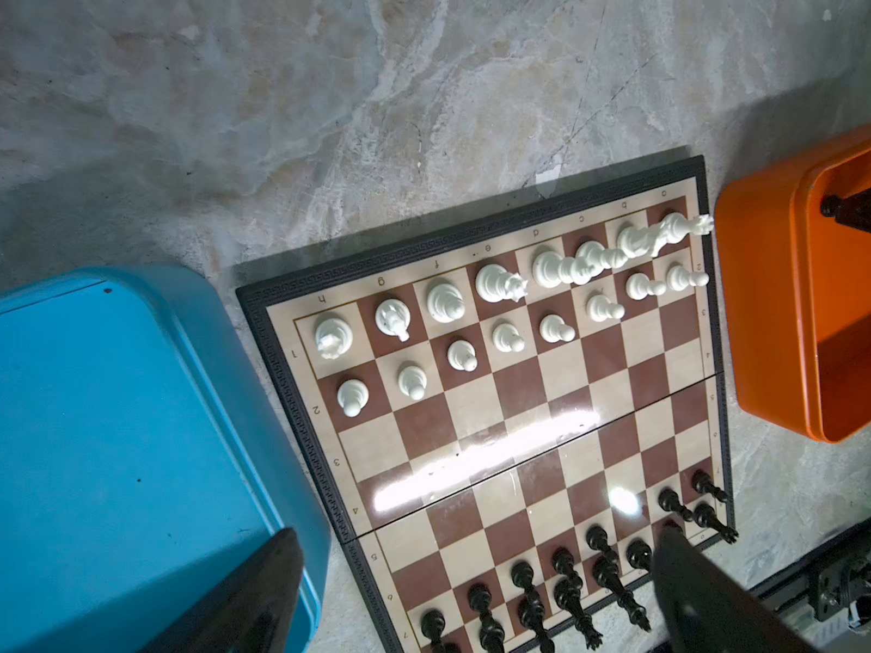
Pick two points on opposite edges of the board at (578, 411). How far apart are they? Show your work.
Actual span ≈ 28.6 cm
Edge pixels: (317, 487), (721, 370)
Span in the image = √((721 - 317)² + (487 - 370)²) = 421 px
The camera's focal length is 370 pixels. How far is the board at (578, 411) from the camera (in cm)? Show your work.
Distance = focal length · actual span / span in the image = 370 · 28.6 / 421 = 25.1 cm
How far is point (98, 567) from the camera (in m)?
0.19
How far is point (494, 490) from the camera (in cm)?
23.8
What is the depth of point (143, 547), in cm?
19.8
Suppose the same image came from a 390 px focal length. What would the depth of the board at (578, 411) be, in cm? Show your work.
Distance = focal length · actual span / span in the image = 390 · 28.6 / 421 = 26.5 cm
